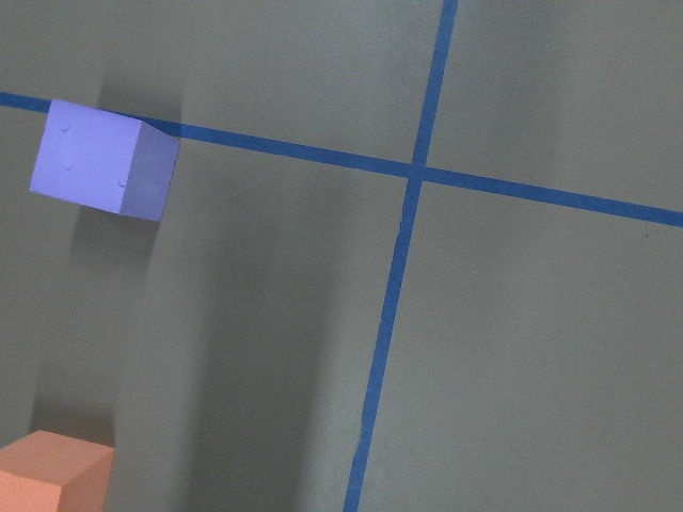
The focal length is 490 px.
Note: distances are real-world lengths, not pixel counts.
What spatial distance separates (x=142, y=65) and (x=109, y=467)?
0.979ft

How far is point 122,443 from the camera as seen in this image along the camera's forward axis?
0.36m

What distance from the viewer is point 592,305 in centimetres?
34.5

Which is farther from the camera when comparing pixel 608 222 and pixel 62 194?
pixel 608 222

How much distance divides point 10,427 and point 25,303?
94 mm

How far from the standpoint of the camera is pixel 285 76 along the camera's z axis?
1.181 ft

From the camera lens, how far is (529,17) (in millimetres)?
350

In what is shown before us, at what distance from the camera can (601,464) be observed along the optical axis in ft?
1.12

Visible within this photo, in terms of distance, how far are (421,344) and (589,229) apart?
143mm

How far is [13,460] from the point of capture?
12.52 inches

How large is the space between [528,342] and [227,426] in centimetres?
22.4

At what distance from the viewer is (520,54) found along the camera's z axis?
0.35 metres

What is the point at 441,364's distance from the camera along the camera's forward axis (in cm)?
35.1

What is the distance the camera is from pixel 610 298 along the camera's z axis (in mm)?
344

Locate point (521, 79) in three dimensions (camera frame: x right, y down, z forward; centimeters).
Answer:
(12.8, -12.4, 35.0)

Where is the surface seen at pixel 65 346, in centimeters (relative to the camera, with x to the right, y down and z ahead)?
(-20.6, 6.9, 36.7)

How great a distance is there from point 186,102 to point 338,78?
11.4 centimetres

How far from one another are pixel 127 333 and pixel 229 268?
91mm

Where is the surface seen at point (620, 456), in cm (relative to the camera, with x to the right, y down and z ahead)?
(19.5, 14.1, 34.2)

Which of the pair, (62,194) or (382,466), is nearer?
(62,194)
